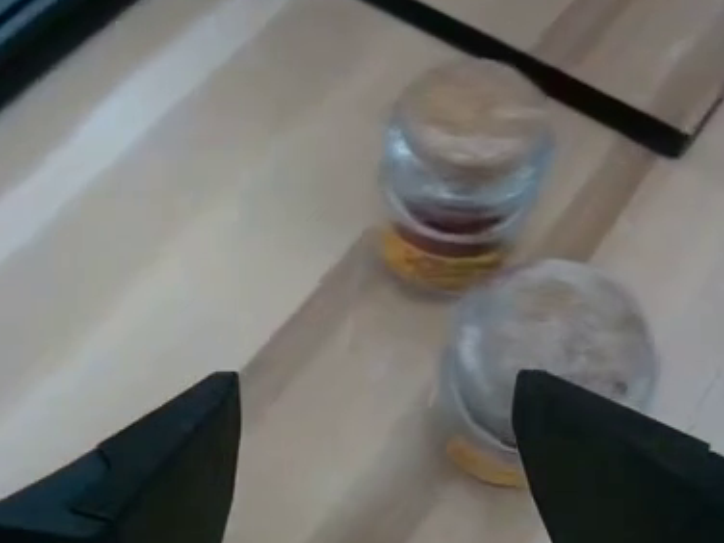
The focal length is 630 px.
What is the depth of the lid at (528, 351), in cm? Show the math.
Real span ≈ 3.7 cm
Edge pixels: (453, 373), (644, 319)
Span in pixels = √((644 - 453)² + (373 - 319)²) = 198 px
Distance = focal length × real span / span in pixels = 630 × 3.7 / 198 = 11.8 cm
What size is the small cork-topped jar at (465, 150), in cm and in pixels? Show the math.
Real span ≈ 6.2 cm
Edge pixels: (411, 284), (500, 66)
Span in pixels = √((500 - 411)² + (284 - 66)²) = 235 px
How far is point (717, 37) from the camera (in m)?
0.22
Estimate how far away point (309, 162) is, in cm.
21.0
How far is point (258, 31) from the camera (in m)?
0.24
